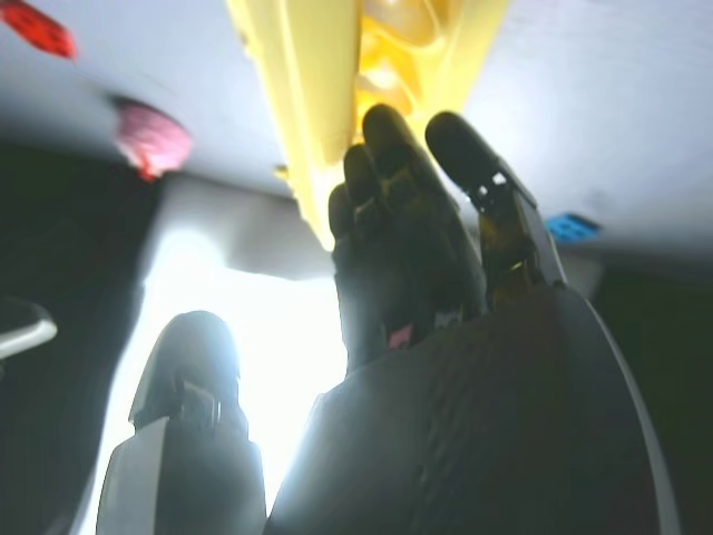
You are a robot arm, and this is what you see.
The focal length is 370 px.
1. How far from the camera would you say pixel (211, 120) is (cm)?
Depth: 37.2 centimetres.
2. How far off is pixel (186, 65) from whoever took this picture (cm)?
Looks like 29.8 centimetres.
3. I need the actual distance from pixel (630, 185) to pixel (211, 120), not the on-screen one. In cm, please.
Best guess: 39.7 centimetres.
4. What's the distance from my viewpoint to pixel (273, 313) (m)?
Maybe 0.512 metres.
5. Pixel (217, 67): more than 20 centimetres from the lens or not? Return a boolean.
True
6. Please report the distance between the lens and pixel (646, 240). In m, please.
Roughly 0.404 metres.
